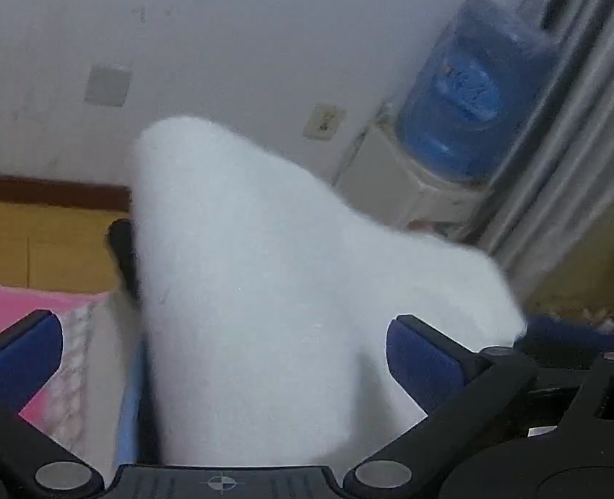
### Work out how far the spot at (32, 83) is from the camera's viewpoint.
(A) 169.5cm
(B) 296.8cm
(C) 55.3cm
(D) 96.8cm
D

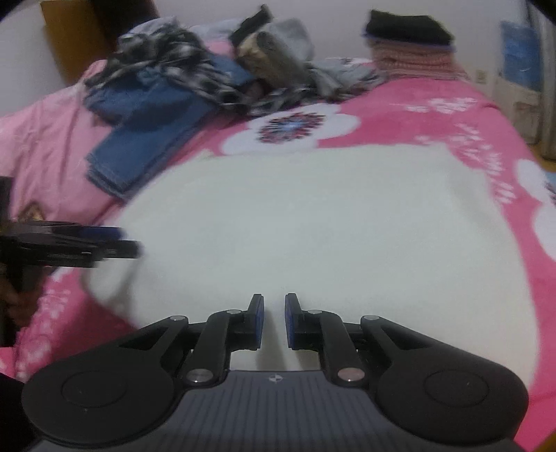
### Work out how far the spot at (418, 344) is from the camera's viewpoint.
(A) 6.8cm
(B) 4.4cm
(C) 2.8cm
A

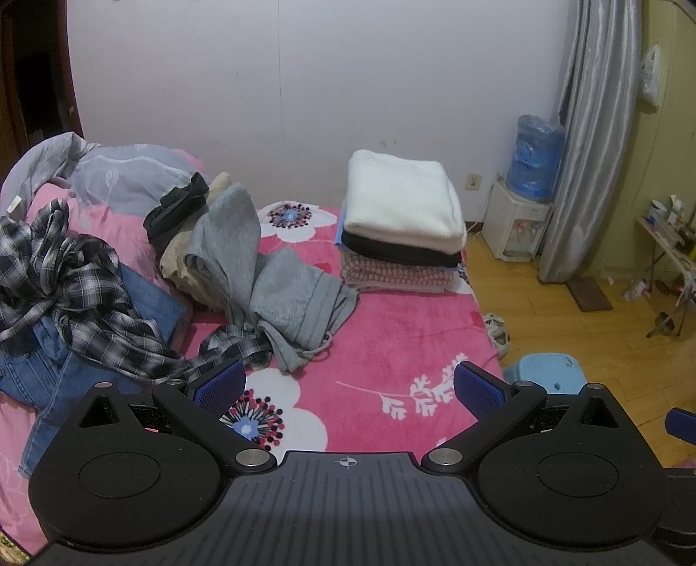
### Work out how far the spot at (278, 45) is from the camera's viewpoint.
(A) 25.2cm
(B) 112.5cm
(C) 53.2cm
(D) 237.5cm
B

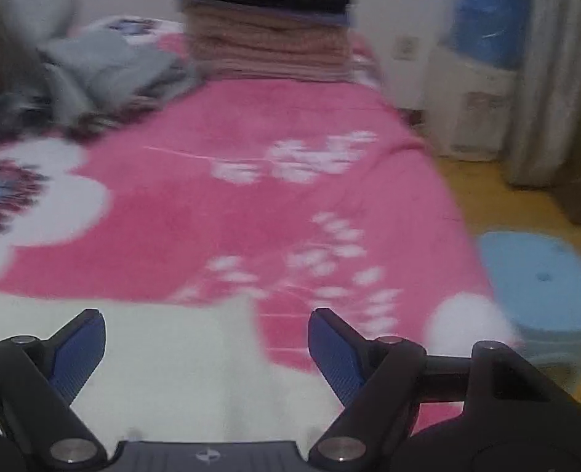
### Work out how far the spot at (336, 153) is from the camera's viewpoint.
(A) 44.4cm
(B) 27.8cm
A

